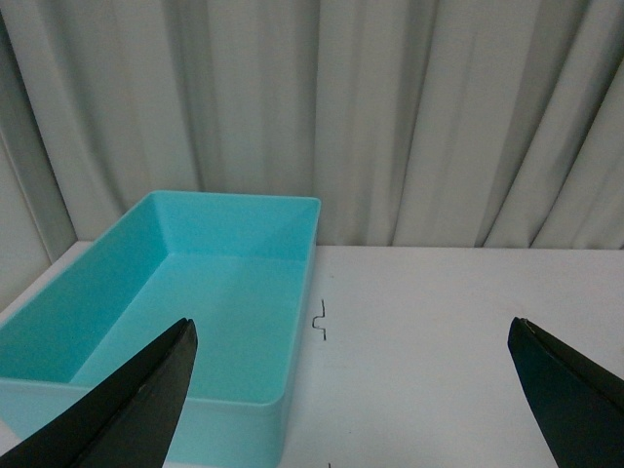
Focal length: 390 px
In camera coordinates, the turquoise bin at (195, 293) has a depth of 513 millimeters.
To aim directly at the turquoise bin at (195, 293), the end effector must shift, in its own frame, down.
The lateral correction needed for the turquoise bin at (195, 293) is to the left.
